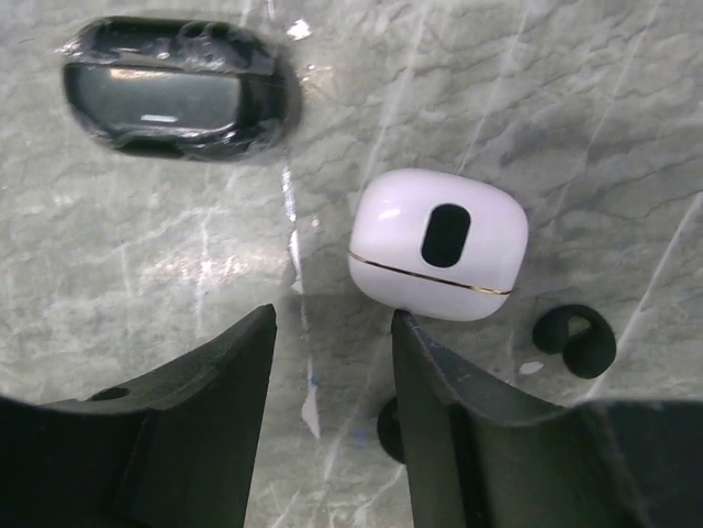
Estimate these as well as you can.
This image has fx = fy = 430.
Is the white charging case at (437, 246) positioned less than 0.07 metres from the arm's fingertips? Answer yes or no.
yes
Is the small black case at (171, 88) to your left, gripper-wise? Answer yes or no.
yes
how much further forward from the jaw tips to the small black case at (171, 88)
The small black case at (171, 88) is 3 centimetres ahead.
